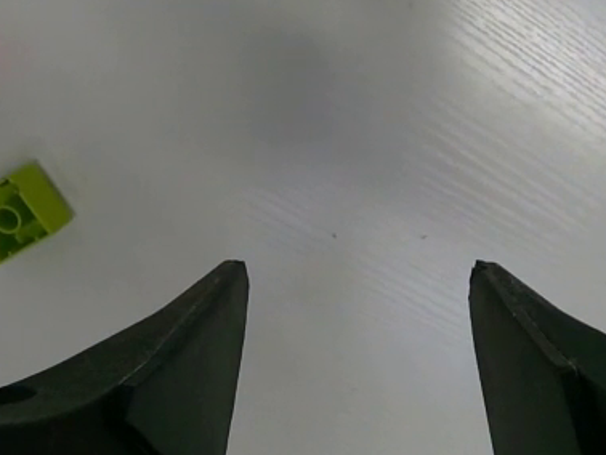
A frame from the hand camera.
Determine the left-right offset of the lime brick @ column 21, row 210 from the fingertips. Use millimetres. From here, 150 millimetres left.
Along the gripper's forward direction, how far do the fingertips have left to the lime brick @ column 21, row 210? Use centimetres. Approx. 9.2 centimetres.
